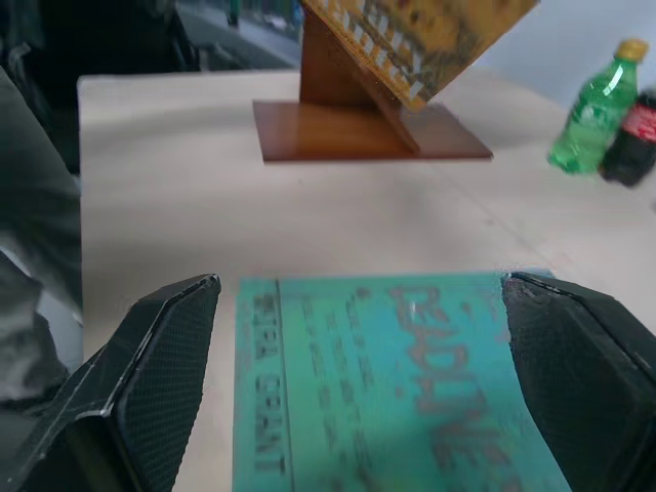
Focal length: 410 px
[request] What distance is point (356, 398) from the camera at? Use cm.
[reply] Estimated at 23cm.
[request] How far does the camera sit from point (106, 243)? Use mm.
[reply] The depth is 345mm.
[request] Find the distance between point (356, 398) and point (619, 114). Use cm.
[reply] I'd say 45cm.
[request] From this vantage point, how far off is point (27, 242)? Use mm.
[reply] It's roughly 797mm from the lens.
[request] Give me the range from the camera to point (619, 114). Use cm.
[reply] Close to 45cm.
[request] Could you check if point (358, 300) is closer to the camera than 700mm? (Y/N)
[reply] Y.
